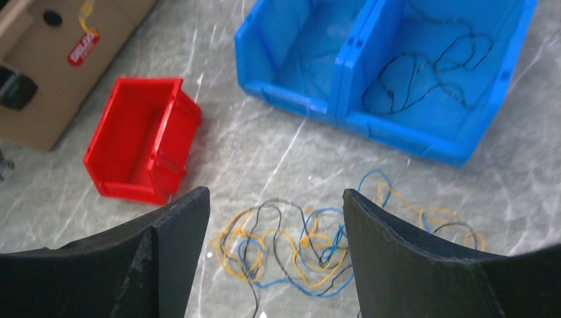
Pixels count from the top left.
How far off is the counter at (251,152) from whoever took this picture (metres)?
I'd say 0.429 m.

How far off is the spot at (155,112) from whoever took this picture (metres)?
I'd say 0.501 m.

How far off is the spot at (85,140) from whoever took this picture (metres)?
I'd say 0.524 m.

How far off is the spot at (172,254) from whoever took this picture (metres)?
I'd say 0.102 m.

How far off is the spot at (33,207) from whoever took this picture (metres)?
I'd say 0.499 m.

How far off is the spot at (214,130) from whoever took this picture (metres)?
I'd say 0.461 m.

